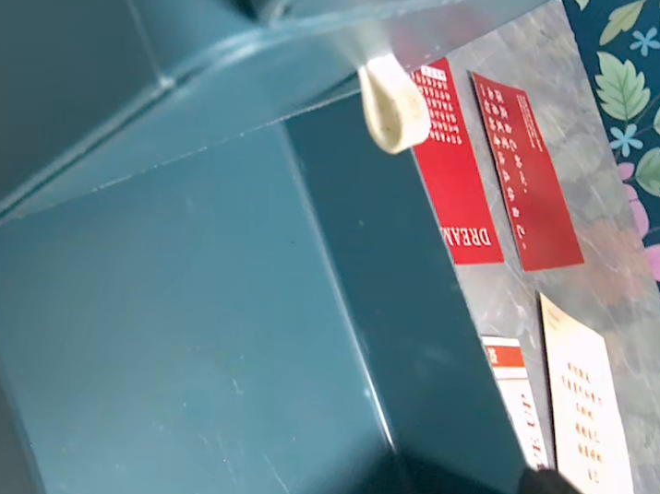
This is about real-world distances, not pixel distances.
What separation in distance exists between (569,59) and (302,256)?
50.8 centimetres

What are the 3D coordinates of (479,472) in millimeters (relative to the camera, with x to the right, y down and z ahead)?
(59, 86, 286)

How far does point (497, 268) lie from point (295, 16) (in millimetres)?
377

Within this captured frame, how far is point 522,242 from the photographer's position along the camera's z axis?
465 mm

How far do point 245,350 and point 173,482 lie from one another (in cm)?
5.4

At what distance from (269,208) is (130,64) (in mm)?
208

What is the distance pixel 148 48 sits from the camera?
65 mm

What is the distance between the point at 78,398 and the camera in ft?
0.640

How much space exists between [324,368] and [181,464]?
0.082 m

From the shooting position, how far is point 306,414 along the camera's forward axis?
0.883 feet

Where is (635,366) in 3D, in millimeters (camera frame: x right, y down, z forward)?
(243, 85, 563)

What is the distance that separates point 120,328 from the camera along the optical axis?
21.1 cm

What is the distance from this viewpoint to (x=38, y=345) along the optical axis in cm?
18.7

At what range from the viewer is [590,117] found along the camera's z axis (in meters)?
0.673

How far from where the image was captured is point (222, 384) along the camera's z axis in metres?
0.239

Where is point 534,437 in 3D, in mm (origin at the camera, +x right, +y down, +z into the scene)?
(115, 101, 403)

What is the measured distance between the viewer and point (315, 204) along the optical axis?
29.5 cm

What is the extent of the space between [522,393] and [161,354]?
25.7 centimetres
